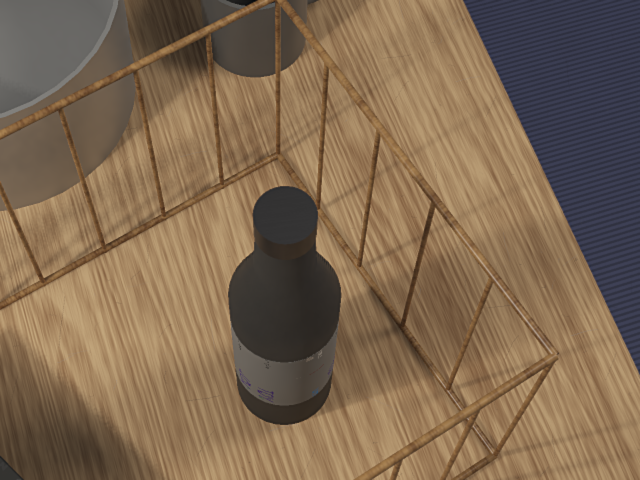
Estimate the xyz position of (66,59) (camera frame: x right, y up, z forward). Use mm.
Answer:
(-181, 129, 844)

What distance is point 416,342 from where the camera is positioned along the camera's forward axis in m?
0.757

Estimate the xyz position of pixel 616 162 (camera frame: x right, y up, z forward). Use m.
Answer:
(0.466, 0.122, 1.858)

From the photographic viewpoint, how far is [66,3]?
0.865 meters

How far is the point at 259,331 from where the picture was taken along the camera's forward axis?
0.608m

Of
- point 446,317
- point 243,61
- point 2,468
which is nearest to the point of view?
point 2,468

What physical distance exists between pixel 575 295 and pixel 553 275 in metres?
0.020

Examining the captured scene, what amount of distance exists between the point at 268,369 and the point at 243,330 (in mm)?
41

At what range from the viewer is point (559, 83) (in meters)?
1.919

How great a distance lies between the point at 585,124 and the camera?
6.191 ft

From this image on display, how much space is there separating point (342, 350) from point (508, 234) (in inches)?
5.55

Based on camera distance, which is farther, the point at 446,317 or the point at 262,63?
the point at 262,63

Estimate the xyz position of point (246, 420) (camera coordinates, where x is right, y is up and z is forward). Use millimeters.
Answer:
(-46, -113, 737)

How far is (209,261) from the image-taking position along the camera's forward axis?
78.3 cm

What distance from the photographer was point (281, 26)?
0.801 meters

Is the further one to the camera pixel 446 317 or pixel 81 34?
pixel 81 34

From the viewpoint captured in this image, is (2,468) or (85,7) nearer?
(2,468)

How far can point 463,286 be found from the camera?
0.781m

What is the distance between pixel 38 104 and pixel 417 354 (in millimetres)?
282

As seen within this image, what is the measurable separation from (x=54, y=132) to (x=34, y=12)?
164 mm

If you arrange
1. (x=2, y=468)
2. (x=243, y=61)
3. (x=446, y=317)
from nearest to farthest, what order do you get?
(x=2, y=468) < (x=446, y=317) < (x=243, y=61)

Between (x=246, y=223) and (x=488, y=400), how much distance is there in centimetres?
28.6

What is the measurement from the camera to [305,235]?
1.762 ft
